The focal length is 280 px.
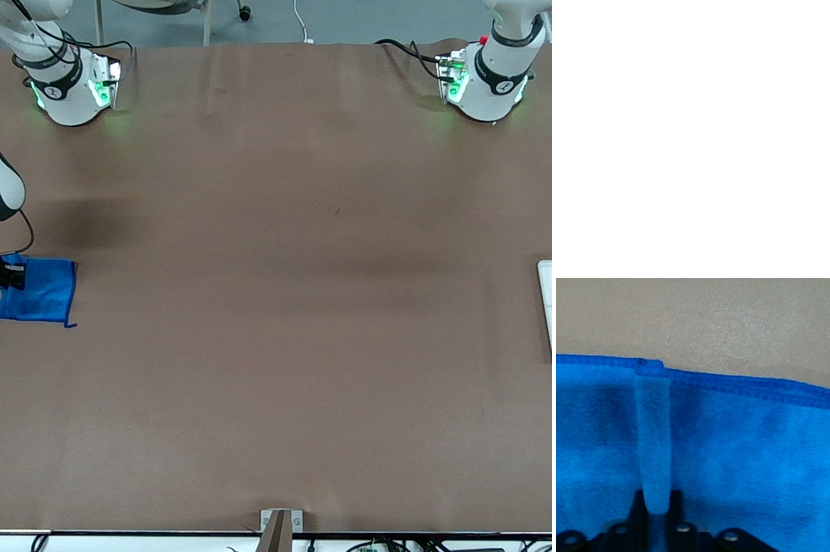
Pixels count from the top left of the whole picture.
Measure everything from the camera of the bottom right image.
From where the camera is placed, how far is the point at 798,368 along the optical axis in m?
0.145

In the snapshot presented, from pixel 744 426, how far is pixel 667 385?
1.70 inches

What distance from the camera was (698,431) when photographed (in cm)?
14.0

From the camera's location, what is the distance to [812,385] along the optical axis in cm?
14.2

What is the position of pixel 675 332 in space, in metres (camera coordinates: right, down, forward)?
(-0.009, -0.041, 0.140)

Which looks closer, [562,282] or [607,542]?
[607,542]

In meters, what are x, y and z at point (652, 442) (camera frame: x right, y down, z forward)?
(-0.019, 0.013, 0.132)

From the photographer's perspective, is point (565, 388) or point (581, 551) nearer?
point (581, 551)

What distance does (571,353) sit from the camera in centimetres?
13.9

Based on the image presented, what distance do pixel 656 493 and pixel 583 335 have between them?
3.39 inches

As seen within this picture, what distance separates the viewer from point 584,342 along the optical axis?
5.43 inches

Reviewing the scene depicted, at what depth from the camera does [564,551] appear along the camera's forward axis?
102mm

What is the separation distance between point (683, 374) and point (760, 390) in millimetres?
38

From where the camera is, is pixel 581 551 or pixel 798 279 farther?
pixel 798 279

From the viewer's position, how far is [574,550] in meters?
0.105

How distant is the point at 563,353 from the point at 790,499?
0.452ft

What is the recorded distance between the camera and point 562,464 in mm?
141

